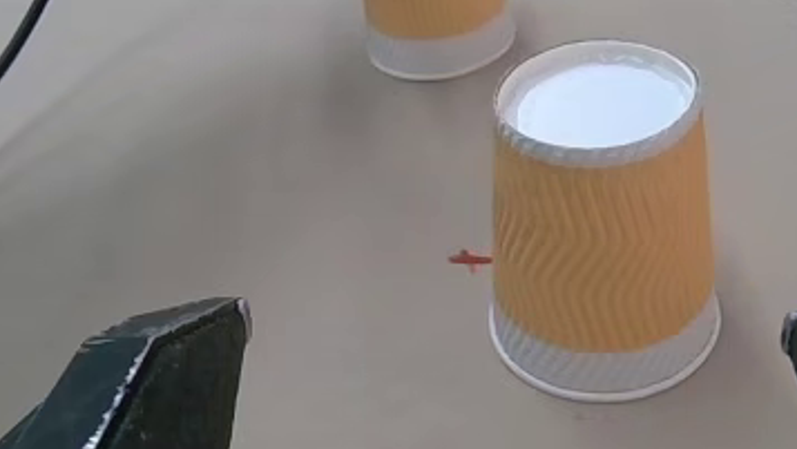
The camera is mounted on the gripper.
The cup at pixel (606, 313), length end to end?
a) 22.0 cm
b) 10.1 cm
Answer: b)
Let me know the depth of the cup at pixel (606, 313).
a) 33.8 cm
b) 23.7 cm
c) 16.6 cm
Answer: b)
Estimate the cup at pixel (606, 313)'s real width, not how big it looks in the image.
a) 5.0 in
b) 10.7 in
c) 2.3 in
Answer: c)
